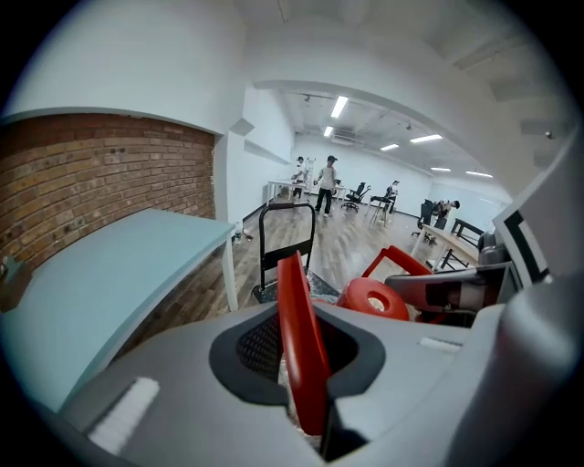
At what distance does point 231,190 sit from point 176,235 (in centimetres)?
124.6

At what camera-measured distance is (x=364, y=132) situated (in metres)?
4.41

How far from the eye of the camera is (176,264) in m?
0.36

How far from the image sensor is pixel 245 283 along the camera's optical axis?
1.23m

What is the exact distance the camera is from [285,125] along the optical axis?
11.986 ft

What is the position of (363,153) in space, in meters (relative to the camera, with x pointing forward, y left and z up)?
(5.172, -3.272, 3.581)

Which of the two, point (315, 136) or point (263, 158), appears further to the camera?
point (315, 136)

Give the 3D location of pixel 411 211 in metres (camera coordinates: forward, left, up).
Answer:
(5.296, -5.813, 1.096)

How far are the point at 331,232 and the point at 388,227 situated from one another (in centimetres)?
223.8

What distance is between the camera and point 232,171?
151.6 cm

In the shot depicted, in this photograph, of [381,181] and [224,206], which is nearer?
[224,206]

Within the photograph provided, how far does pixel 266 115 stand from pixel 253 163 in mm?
1055

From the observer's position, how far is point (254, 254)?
65.14 inches

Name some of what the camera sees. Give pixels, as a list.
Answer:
- cap [374, 298]

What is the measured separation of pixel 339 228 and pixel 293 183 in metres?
1.60

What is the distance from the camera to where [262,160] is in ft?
9.39

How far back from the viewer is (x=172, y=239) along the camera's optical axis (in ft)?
1.54

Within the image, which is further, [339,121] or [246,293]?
[339,121]
